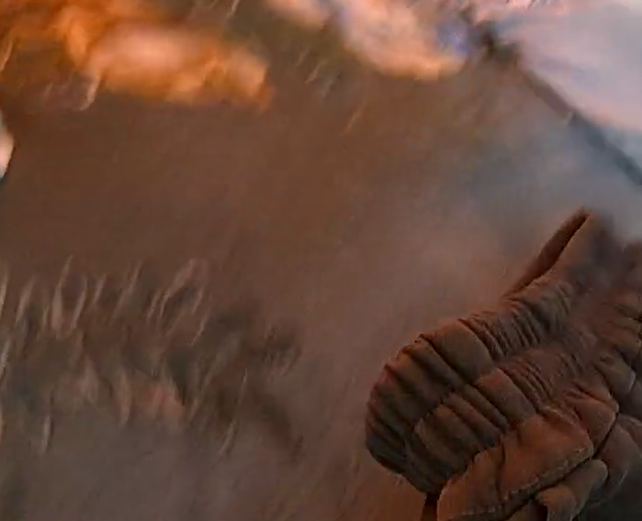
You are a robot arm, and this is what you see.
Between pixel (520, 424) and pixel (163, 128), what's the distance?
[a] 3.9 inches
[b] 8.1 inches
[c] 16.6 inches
[b] 8.1 inches
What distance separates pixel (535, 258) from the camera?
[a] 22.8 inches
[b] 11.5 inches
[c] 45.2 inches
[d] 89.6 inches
[b] 11.5 inches
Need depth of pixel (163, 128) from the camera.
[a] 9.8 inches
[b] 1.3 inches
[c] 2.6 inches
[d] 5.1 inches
[a] 9.8 inches
